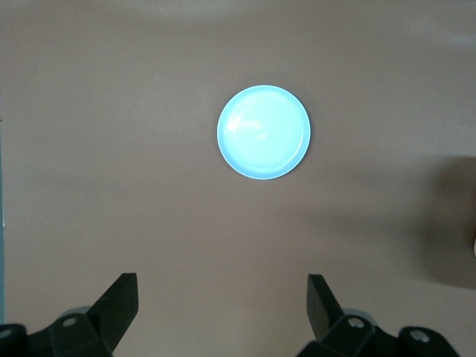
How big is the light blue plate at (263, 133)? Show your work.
True size ≈ 18.7 cm
Edge pixels: (242, 174), (284, 90)
Size in the image = √((284 − 242)² + (174 − 90)²) = 94 px
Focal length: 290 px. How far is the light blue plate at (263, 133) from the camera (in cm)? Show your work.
Distance from the camera = focal length × true size ÷ size in the image = 290 × 18.7 ÷ 94 = 57.7 cm
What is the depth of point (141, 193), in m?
0.651
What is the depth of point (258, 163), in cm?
59.6
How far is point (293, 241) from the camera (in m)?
0.612
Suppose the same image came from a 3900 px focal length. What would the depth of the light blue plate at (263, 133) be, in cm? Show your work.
Distance from the camera = focal length × true size ÷ size in the image = 3900 × 18.7 ÷ 94 = 775.9 cm
